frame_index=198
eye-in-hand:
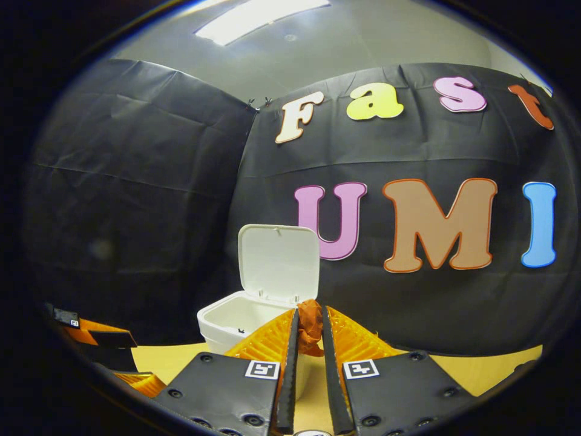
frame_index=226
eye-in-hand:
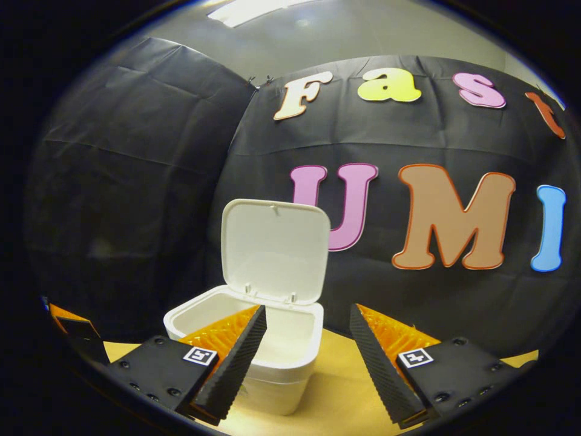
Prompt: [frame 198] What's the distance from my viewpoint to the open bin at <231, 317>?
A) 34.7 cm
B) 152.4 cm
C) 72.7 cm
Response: A

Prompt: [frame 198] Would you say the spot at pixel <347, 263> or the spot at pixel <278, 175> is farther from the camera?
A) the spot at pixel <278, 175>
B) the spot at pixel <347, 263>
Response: A

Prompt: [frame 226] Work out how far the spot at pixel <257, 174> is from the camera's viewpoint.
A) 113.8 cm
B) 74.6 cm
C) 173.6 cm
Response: B

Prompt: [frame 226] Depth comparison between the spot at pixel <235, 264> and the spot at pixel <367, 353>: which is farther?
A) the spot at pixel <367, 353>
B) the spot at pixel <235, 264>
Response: B

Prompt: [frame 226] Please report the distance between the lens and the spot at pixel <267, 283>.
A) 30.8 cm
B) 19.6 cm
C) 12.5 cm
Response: A

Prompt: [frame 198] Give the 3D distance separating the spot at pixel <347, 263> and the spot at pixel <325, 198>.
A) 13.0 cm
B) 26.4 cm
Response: B

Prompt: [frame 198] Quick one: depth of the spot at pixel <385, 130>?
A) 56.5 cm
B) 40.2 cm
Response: A

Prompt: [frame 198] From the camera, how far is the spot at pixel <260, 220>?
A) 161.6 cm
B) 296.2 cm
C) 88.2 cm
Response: C

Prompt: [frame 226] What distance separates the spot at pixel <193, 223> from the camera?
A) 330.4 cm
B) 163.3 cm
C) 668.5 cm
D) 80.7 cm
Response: D

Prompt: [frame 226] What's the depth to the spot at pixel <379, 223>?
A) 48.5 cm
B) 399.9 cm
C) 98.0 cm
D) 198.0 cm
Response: A

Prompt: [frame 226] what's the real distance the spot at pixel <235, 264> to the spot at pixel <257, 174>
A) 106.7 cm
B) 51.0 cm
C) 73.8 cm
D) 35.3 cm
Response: B

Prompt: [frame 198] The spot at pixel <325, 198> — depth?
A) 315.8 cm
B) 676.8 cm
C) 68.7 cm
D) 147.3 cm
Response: C

